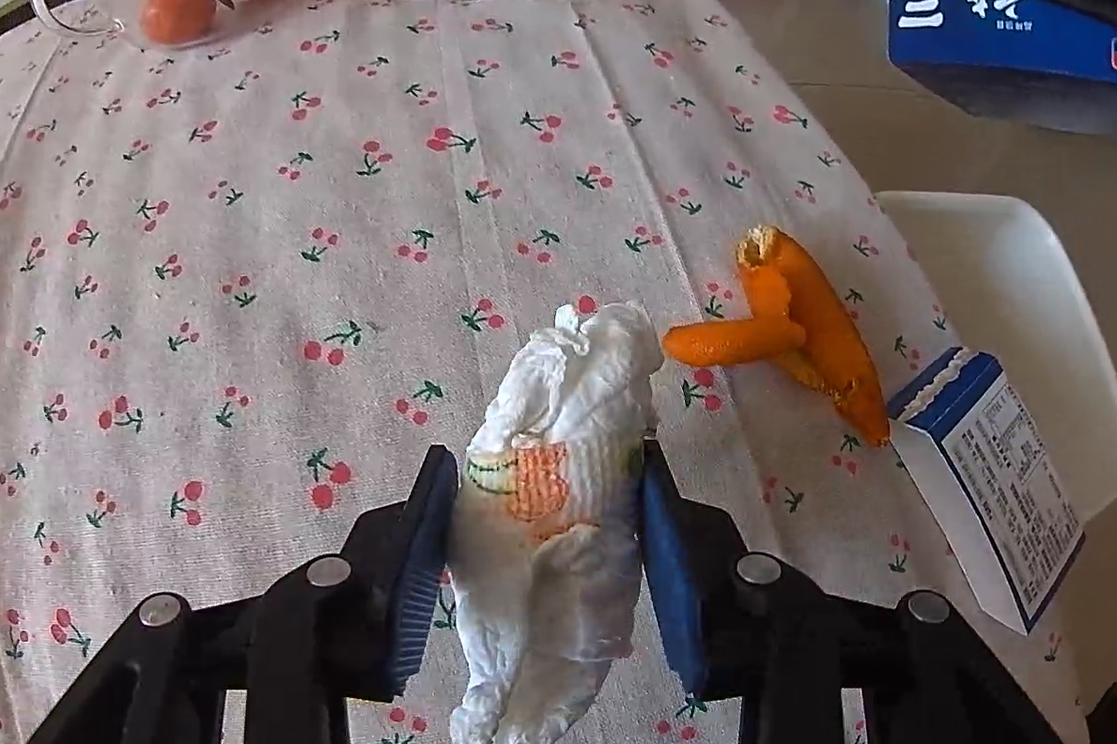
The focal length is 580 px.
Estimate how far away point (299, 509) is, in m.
0.146
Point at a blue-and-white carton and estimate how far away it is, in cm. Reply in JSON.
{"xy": [965, 434], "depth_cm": 15.7}
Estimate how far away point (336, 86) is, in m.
0.221
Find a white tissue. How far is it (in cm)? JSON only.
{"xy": [547, 505], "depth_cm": 10.2}
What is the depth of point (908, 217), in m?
0.300
